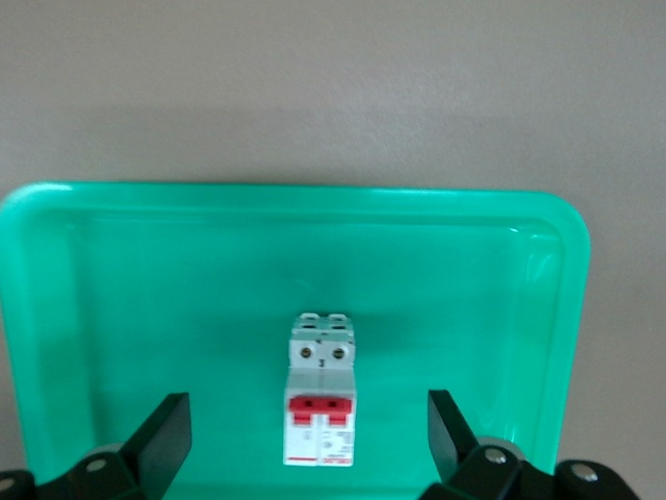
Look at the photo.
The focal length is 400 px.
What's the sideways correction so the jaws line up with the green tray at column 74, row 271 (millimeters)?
It comes to 152mm left.
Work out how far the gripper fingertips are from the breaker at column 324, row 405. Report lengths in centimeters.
The gap is 4.3cm.
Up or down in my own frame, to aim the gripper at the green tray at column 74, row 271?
It's up in the gripper's frame.
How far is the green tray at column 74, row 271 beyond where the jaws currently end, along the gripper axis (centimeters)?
About 9.3cm along the axis.
